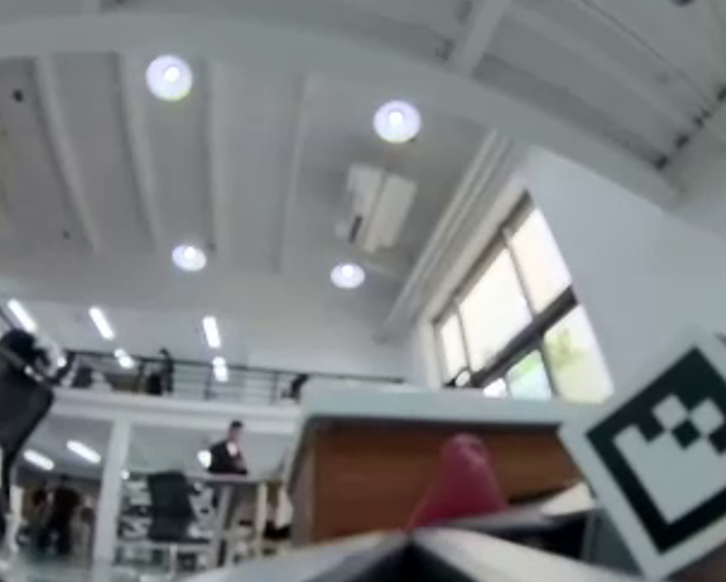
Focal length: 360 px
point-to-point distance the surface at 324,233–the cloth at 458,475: 6.82 m
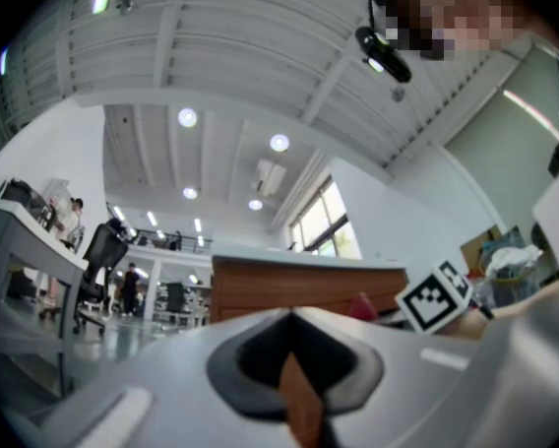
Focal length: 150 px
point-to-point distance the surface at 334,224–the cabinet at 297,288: 4.16 m
